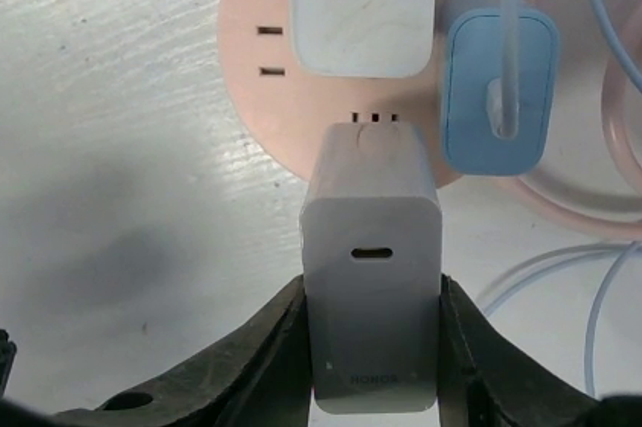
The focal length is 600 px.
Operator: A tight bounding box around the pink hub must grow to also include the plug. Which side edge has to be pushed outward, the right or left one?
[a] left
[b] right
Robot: b
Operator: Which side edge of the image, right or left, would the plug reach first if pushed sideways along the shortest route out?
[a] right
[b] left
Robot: a
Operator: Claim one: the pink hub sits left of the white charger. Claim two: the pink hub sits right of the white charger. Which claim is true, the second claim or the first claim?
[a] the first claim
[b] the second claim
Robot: a
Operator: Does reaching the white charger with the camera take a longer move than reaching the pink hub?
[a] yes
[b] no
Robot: b
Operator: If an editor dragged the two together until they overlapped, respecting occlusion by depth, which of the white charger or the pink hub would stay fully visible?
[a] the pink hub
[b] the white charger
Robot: b
